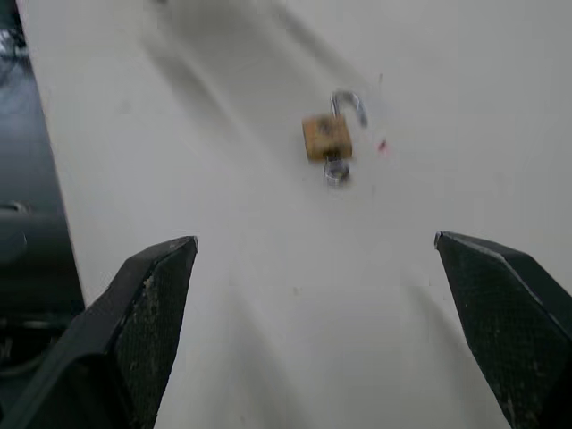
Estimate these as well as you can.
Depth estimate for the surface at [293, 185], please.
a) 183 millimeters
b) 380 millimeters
a
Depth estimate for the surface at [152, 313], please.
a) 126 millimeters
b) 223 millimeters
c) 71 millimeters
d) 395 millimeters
c
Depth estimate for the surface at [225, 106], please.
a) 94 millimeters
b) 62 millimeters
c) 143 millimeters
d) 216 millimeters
d
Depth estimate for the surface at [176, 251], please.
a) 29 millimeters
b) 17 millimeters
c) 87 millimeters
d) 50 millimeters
c
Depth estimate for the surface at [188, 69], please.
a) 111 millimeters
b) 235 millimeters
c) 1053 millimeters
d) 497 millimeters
b
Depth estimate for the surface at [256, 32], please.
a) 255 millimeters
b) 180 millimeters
a
